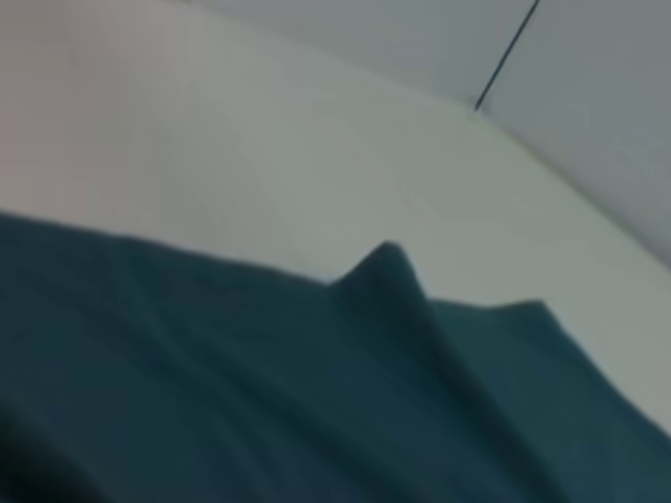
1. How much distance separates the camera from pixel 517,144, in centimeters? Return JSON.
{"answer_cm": 127.1}
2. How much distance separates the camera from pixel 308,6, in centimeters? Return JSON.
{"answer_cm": 115.0}
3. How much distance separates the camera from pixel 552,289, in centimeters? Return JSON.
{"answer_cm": 85.6}
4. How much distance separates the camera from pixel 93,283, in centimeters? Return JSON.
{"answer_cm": 52.1}
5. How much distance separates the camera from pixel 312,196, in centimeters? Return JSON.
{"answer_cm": 78.0}
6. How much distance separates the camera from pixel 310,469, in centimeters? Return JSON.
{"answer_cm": 47.3}
